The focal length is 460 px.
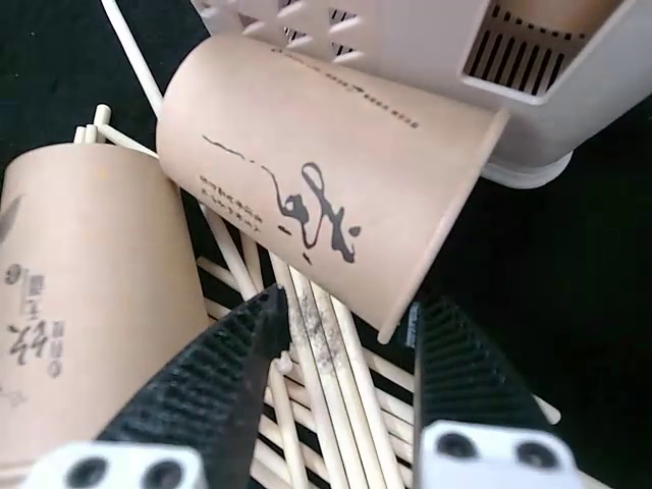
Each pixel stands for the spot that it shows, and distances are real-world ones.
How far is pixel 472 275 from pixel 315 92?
0.09 meters

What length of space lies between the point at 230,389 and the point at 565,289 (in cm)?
12.7

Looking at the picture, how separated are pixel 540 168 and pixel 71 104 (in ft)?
0.62

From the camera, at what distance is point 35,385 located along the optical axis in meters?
0.10

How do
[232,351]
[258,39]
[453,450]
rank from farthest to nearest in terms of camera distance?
[258,39]
[232,351]
[453,450]

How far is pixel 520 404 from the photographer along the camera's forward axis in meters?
0.09

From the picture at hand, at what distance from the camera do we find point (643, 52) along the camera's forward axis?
9.1 cm

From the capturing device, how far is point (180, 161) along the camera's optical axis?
5.55 inches

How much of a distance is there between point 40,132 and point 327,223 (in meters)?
0.15

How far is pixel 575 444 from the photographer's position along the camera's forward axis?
15.7 cm

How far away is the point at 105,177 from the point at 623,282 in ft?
0.57

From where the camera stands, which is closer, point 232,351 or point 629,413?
point 232,351

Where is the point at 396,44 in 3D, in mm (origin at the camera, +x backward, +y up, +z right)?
(-121, 50, 20)

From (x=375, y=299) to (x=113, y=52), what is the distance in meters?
0.16

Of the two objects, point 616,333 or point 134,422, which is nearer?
point 134,422

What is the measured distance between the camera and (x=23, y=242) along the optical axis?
12.0cm

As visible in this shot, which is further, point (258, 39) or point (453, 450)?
point (258, 39)

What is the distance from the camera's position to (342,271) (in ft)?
0.39

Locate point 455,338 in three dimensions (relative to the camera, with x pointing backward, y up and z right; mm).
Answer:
(-106, -23, 31)

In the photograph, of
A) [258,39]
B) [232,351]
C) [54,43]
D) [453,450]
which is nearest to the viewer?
[453,450]

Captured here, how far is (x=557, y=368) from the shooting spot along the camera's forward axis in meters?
0.16

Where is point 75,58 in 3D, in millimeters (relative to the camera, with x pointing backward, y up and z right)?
(-200, 77, -105)

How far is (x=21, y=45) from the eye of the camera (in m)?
0.20
